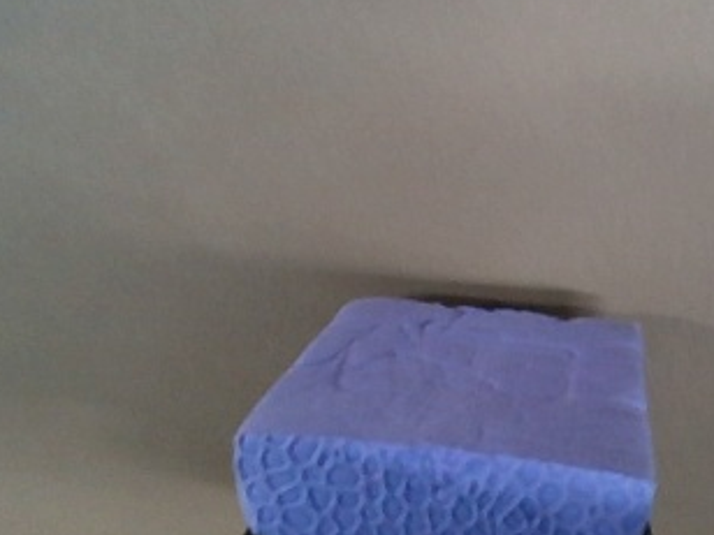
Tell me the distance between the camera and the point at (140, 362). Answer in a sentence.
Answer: The photo places the point at (140, 362) at a depth of 218 mm.
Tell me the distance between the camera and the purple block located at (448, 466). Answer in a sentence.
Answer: The photo places the purple block located at (448, 466) at a depth of 125 mm.
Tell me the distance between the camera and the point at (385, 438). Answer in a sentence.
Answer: The photo places the point at (385, 438) at a depth of 128 mm.
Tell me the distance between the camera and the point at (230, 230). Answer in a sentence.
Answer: The photo places the point at (230, 230) at a depth of 200 mm.
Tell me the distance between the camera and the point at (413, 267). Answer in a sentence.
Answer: The photo places the point at (413, 267) at a depth of 194 mm.
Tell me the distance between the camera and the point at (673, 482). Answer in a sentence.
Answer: The photo places the point at (673, 482) at a depth of 199 mm.
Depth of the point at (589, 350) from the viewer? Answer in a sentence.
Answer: Measured from the camera, the point at (589, 350) is 155 mm away.
